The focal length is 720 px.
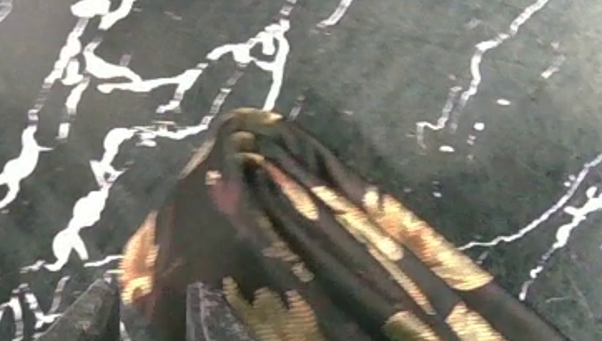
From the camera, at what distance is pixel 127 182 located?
0.225m

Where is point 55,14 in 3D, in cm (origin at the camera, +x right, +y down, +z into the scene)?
(-8.2, -5.3, 23.6)

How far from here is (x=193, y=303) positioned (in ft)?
0.425

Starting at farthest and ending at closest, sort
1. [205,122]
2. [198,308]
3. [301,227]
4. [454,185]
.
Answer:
[205,122] → [454,185] → [301,227] → [198,308]

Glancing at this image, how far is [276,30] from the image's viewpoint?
20.3 cm

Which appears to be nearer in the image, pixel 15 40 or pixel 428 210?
pixel 428 210

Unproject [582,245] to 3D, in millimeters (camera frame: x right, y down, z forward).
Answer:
(63, 17, 174)

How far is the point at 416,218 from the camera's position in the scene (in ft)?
0.611

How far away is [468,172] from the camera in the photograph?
0.603ft

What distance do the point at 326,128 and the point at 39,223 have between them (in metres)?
0.111

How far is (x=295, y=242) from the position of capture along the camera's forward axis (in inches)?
6.22

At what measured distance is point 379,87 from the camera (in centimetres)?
19.2

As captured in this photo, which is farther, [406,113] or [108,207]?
[108,207]

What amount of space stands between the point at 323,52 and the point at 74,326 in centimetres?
11.4

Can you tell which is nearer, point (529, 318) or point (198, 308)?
point (198, 308)

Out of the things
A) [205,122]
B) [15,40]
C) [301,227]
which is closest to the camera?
[301,227]

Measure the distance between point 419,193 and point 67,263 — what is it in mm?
122

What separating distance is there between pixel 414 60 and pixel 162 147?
8.0 cm

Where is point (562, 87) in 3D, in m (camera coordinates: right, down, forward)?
(0.058, -0.018, 0.175)

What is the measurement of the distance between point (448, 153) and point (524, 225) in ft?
0.080

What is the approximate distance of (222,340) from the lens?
105 millimetres

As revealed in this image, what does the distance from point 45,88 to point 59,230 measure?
1.92 inches

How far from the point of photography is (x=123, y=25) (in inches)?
8.84
